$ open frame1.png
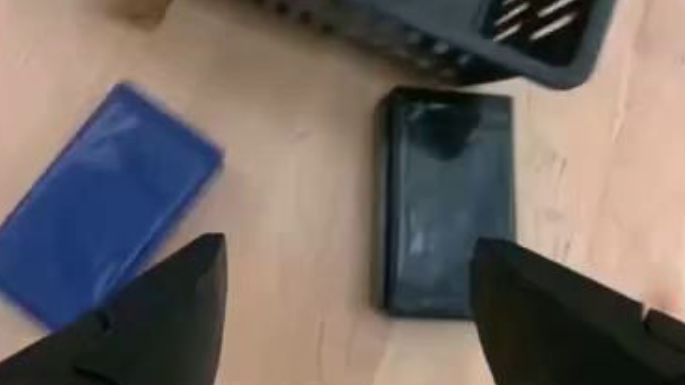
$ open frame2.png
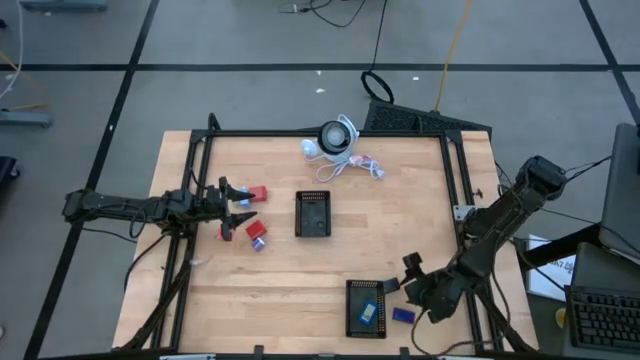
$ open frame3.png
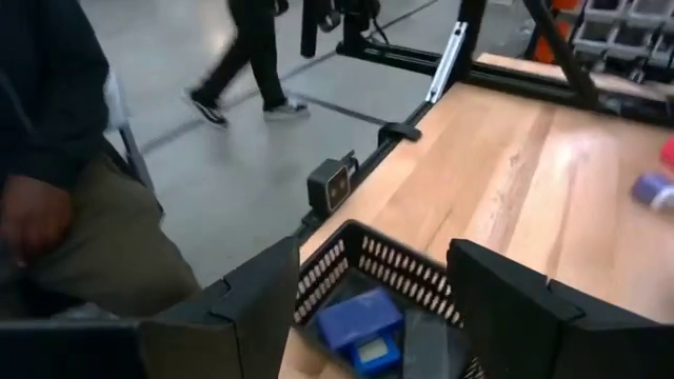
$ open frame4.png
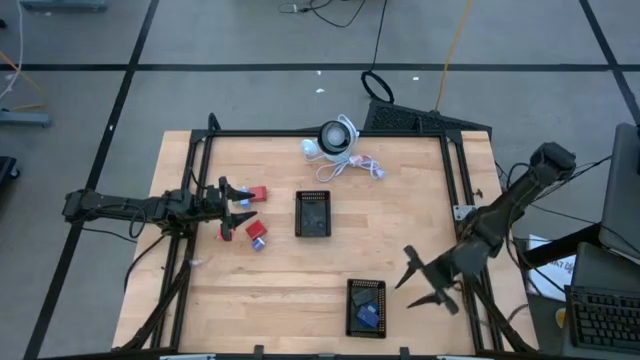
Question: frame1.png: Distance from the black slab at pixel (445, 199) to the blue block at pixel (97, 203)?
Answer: About 0.090 m.

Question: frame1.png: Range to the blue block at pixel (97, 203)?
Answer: About 0.146 m.

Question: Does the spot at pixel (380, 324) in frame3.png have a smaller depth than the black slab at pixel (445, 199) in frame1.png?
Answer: No.

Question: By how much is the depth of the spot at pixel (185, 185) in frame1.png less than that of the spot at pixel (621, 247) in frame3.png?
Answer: 0.205 m.

